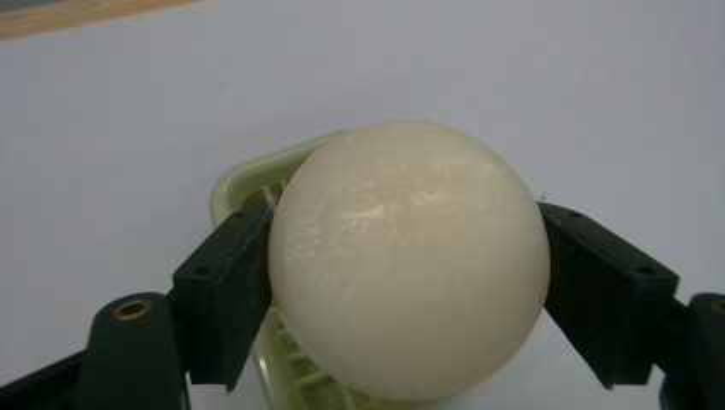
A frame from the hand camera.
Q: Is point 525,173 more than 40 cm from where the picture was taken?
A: No.
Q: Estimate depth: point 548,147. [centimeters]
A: The depth is 21.6 cm.
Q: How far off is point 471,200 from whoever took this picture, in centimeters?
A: Point 471,200 sits about 7.9 cm away.
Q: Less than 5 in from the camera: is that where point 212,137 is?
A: No.
